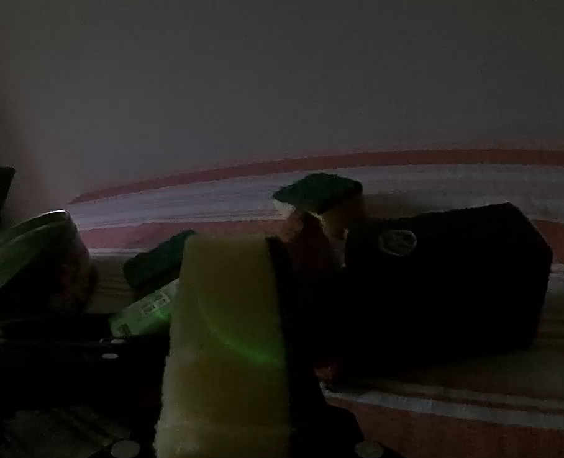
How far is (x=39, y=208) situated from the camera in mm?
861

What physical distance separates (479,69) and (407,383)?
0.373 m

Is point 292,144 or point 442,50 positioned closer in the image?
point 442,50

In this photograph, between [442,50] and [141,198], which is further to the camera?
[141,198]

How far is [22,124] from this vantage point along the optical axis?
28.40 inches

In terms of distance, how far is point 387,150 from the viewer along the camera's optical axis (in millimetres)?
471

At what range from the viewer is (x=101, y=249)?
16.91 inches

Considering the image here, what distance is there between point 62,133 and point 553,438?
853 mm

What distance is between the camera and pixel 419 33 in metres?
0.382

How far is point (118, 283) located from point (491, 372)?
0.314 m

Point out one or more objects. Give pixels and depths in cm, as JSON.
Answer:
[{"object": "pink-and-white striped cloth", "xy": [549, 409], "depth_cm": 12.2}, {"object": "black box", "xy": [450, 278], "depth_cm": 15.2}, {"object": "yellow sponge", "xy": [223, 359], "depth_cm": 8.2}]

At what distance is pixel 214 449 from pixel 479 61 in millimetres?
455

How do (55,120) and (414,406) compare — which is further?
(55,120)

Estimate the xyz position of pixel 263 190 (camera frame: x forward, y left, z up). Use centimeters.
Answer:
(44.8, 2.1, 4.5)

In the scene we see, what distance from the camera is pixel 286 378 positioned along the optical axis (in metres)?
0.078

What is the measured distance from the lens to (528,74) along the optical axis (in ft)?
1.144

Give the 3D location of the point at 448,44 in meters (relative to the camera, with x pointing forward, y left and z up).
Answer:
(0.375, -0.193, 0.214)

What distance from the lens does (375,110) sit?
45.6 centimetres
